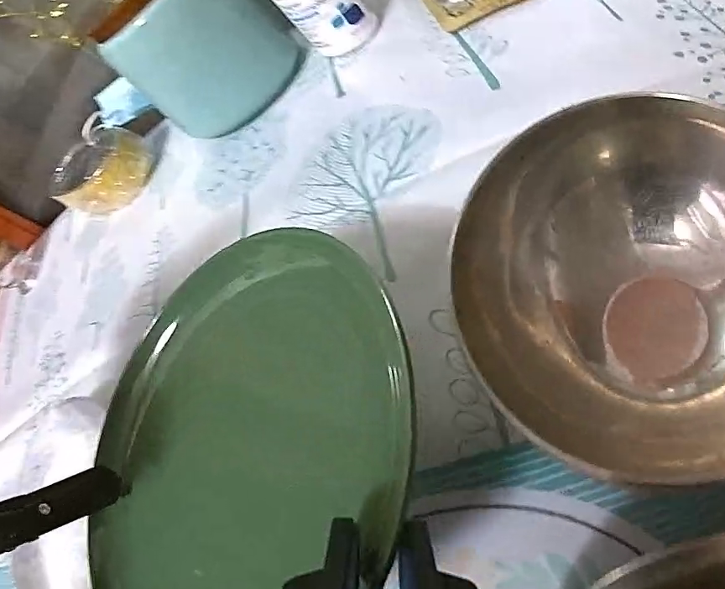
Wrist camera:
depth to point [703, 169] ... 12.7 cm
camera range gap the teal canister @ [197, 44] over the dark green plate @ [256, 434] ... 14.0 cm
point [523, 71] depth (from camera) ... 25.2 cm
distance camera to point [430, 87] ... 28.1 cm
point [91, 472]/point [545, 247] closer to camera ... Point [545, 247]
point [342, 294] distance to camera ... 16.3 cm
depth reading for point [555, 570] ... 14.8 cm
